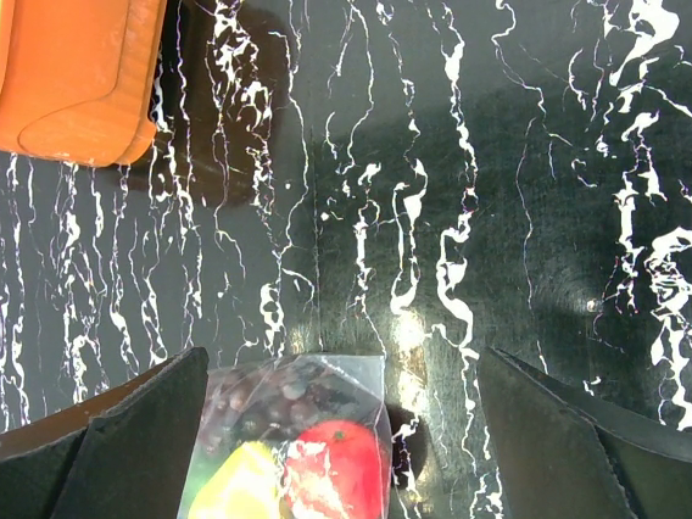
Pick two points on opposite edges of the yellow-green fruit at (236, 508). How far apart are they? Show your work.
Actual size: about 6.5 cm
Endpoints: (190, 508), (279, 508)
Apparent size = 279 - 190 = 89 px
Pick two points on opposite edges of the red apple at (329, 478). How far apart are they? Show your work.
Actual size: about 7.9 cm
Endpoints: (285, 478), (389, 478)
Apparent size = 389 - 285 = 104 px
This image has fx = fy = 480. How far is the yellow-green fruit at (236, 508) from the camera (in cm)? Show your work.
Distance = focal length * actual size / apparent size = 480 * 6.5 / 89 = 35.1 cm
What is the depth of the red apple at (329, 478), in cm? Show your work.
Distance = focal length * actual size / apparent size = 480 * 7.9 / 104 = 36.5 cm
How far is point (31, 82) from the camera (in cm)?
38.1
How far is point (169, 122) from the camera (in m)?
0.500
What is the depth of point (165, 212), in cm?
50.4
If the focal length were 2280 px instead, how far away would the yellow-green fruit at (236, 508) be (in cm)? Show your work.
Distance = focal length * actual size / apparent size = 2280 * 6.5 / 89 = 166.5 cm
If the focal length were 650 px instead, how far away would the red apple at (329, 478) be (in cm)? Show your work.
Distance = focal length * actual size / apparent size = 650 * 7.9 / 104 = 49.4 cm
